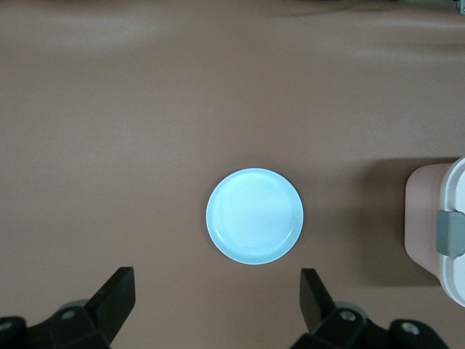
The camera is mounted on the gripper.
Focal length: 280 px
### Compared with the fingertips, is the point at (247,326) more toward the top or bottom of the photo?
Bottom

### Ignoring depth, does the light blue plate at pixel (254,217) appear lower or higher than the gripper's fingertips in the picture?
Higher

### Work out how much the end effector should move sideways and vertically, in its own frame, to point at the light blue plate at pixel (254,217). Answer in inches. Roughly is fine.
Right: 2 inches, down: 2 inches

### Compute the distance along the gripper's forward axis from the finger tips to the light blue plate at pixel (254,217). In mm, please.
387 millimetres

